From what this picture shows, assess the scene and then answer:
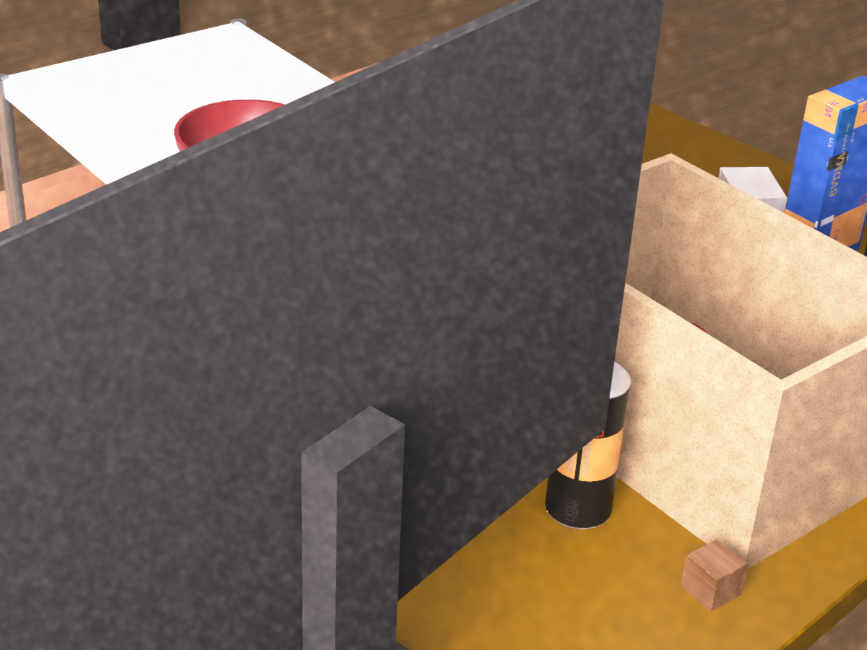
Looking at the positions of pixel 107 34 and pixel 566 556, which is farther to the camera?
pixel 107 34

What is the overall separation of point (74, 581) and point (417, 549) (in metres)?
0.298

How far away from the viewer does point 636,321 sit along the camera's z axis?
3.712 feet

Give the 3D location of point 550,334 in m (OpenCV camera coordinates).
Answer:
(0.076, 0.006, 0.960)

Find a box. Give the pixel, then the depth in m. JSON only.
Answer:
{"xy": [833, 164], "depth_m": 1.418}

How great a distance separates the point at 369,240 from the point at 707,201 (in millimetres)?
613

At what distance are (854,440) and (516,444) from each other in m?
0.313

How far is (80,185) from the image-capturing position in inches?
52.00

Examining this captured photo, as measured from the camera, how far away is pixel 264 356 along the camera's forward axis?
2.365 ft

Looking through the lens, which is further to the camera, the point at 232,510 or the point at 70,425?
the point at 232,510

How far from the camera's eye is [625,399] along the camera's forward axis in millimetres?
1097

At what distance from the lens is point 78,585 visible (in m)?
0.675

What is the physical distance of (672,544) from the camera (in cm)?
114.8

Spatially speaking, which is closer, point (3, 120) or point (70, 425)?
point (70, 425)

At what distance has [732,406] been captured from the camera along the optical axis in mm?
1078

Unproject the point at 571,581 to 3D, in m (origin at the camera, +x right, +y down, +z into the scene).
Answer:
(0.103, 0.192, 1.109)

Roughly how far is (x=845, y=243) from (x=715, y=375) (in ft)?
1.606

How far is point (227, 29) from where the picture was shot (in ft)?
3.897
